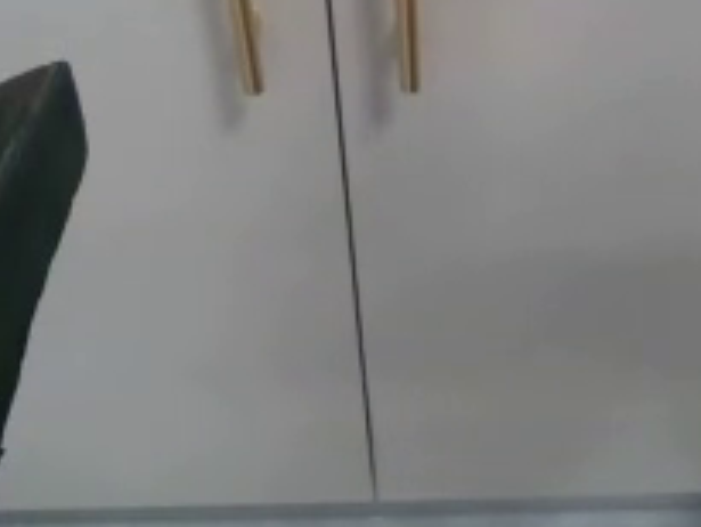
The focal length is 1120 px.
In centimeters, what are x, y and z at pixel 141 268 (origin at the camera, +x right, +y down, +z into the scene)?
(-13.1, 0.2, 71.3)

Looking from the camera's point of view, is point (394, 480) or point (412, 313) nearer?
point (412, 313)

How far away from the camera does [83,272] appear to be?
0.714 meters

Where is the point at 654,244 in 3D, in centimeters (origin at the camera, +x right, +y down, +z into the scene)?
(18.9, -1.2, 69.0)

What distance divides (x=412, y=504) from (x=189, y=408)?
282 millimetres

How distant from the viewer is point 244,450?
0.865m

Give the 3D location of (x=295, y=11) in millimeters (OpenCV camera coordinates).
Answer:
(-29, -128, 562)

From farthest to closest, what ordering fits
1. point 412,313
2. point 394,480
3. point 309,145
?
point 394,480 > point 412,313 > point 309,145

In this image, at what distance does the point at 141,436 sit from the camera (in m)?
0.849

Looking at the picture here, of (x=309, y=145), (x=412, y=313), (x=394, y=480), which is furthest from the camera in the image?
(x=394, y=480)

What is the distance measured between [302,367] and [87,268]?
16.7cm

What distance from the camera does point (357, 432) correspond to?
0.846 metres

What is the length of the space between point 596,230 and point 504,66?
14.4 centimetres

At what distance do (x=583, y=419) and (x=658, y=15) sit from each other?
1.203ft

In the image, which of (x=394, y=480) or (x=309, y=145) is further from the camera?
(x=394, y=480)

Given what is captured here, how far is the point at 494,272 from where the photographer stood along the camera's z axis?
71.1 centimetres

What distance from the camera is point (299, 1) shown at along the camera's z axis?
557 millimetres

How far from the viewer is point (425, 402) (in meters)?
0.819

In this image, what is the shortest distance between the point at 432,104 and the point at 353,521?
1.710 feet

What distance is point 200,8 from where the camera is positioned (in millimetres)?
562

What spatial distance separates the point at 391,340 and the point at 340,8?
0.902 ft

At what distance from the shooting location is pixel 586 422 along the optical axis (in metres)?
0.836
